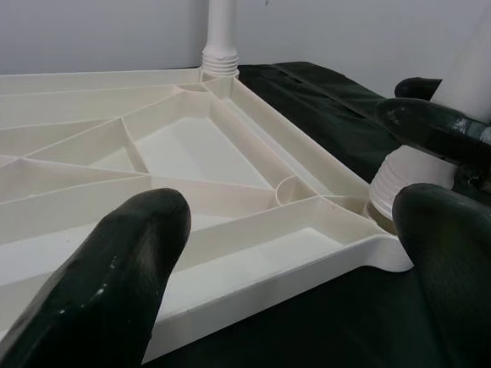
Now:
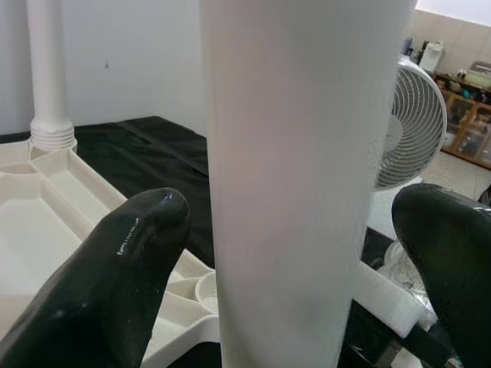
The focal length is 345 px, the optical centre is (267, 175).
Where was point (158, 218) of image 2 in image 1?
on the gripper
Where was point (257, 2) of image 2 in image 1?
out of view
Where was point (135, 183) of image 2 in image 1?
[291, 114]
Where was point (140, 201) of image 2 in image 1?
on the gripper
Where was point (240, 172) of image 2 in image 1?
out of view
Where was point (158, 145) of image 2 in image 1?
[310, 85]
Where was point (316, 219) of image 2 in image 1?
out of view
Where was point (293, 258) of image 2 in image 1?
out of view
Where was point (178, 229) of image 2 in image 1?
on the gripper
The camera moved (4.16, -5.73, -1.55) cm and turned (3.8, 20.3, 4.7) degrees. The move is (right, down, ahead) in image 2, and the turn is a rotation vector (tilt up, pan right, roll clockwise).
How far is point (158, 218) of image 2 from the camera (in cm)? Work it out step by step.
Match in image 1: it moves with the camera, so can't triangulate
Estimated depth ≈ 7.8 cm
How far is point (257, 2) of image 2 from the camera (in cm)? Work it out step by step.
Match in image 1: out of view, so can't triangulate
Estimated depth ≈ 5.8 cm
